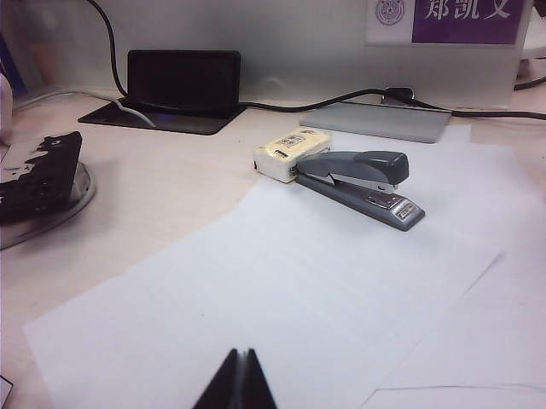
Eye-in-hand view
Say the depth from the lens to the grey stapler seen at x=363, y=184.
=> 35.8 cm
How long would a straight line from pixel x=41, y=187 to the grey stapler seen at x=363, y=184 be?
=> 30.1 cm
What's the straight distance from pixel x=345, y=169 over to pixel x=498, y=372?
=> 20.2 cm
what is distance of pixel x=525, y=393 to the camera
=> 21.3 cm
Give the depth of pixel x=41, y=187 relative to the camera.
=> 36.6 cm
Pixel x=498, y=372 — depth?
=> 22.5 cm
